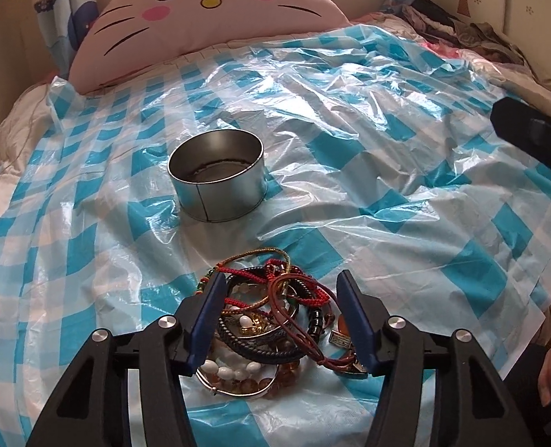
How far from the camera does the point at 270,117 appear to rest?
32.2 centimetres

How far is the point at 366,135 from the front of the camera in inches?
10.78

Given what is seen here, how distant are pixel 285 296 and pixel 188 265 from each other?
3.55 inches

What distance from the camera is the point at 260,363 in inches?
4.79

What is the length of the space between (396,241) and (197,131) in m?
0.304

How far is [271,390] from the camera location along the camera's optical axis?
0.393 feet

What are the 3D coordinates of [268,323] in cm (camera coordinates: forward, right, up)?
(14.5, -0.5, -6.4)

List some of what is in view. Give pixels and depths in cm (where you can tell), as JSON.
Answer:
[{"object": "crinkled blue-and-white checked plastic sheet", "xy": [379, 178], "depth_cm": 24.5}, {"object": "round metal tin", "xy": [218, 178]}]

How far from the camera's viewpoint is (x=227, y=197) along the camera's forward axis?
21.3 centimetres

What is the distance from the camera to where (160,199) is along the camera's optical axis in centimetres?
24.9

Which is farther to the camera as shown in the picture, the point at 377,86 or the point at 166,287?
the point at 377,86

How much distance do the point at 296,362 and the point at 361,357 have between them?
0.072m

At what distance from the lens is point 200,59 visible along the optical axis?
25.18 inches

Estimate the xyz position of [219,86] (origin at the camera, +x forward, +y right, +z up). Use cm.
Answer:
(47.1, -12.8, 30.7)

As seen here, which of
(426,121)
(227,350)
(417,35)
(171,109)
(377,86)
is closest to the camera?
(227,350)

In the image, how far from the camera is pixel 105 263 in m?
0.196

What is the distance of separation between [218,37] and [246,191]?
30.68 inches

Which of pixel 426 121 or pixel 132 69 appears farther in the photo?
pixel 132 69
